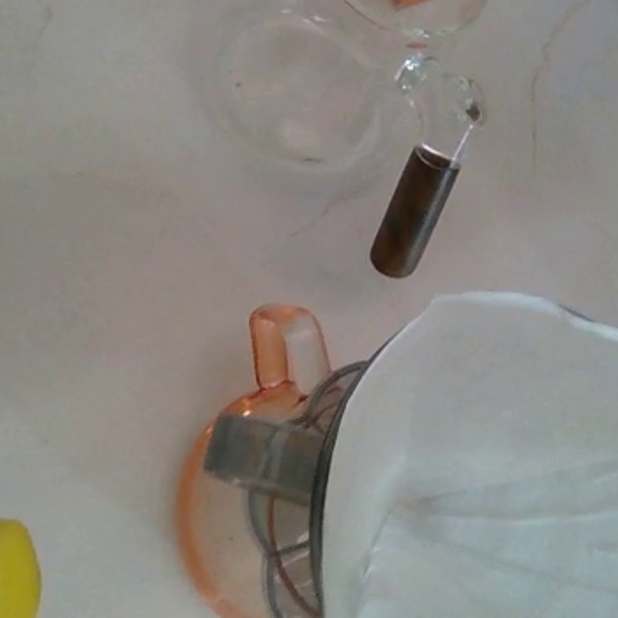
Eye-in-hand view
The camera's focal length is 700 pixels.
Picture a shutter sliding up over the image from the bottom. Which gets covered first: the coffee filter located at (537, 491) or the orange handle located at (286, 352)? Answer: the coffee filter
Sweeping the gripper from the image's right edge toward its left edge, which object does it meet first, the orange handle located at (286, 352) or the coffee filter located at (537, 491)? Answer: the coffee filter
Cutting the print down the middle and keeping only the left piece, would you still have most of the coffee filter located at (537, 491)? Answer: no
In a depth visualization where nearer surfaces are drawn brighter, which would appear brighter, the coffee filter located at (537, 491) or the orange handle located at (286, 352)? Answer: the coffee filter
